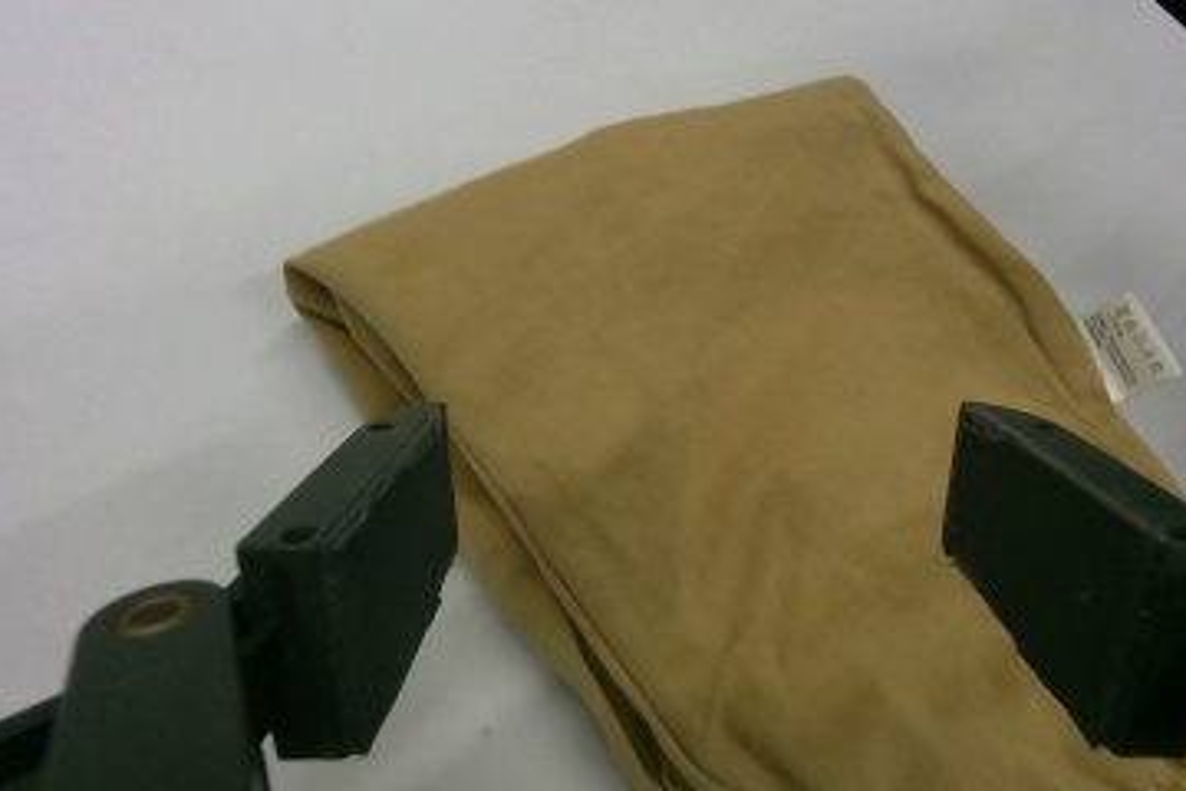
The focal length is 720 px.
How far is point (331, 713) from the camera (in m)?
0.065
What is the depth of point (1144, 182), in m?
0.290
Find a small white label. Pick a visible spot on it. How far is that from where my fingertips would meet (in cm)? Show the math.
Where the fingertips would meet: pixel (706, 443), depth ≈ 11.4 cm
Small white label: pixel (1128, 347), depth ≈ 18.9 cm
Ahead = object depth - fingertip depth = 18.9 - 11.4 = 7.5 cm
Right of the fingertips ≈ 11.9 cm
Down from the fingertips ≈ -2.0 cm
Straight-line distance = √(ahead² + right² + down²) = √(7.5² + 11.9² + (-2.0)²) = 14.2 cm
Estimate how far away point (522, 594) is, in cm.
13.7
